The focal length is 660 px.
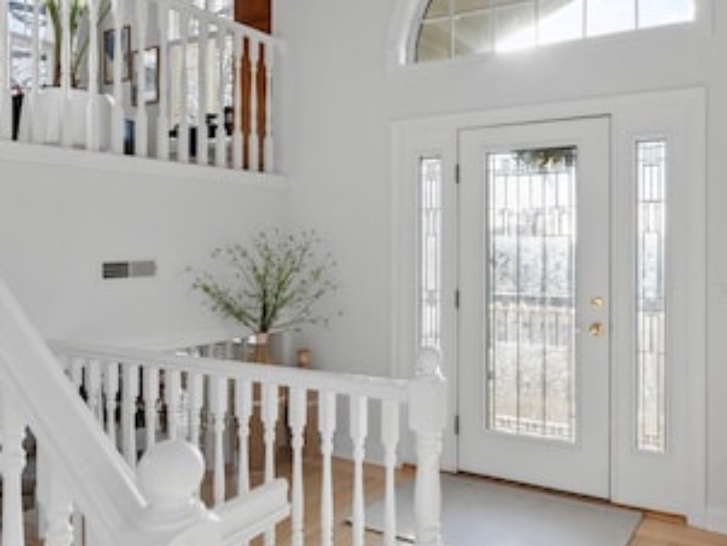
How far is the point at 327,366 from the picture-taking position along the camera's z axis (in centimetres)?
415

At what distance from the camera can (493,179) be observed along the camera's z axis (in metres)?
3.44

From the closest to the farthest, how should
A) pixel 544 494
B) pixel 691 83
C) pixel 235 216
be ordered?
pixel 691 83 < pixel 544 494 < pixel 235 216

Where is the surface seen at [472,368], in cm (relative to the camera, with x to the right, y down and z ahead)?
(62, 51, 355)

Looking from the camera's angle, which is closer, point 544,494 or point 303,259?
point 544,494

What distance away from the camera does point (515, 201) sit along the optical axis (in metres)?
3.37

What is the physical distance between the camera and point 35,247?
10.1 ft

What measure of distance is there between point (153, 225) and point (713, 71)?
2792 mm

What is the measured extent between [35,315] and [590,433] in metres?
2.54

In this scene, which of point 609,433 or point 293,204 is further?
point 293,204

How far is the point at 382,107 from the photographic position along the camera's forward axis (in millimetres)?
3812

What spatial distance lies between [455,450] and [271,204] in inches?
71.8

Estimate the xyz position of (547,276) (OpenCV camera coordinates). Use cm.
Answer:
(96, 2, 328)

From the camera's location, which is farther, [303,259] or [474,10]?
[303,259]

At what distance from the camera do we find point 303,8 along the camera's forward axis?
4.18 m

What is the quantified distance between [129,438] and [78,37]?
1949 millimetres

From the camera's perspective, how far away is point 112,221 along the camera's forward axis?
3338 mm

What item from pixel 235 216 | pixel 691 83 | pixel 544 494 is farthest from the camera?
pixel 235 216

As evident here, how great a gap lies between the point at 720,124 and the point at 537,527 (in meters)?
2.00

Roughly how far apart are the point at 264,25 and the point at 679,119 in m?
2.81

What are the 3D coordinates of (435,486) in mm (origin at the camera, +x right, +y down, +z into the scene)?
(238, 648, 2034)

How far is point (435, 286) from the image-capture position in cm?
370

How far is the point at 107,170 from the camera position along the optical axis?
3.30 meters
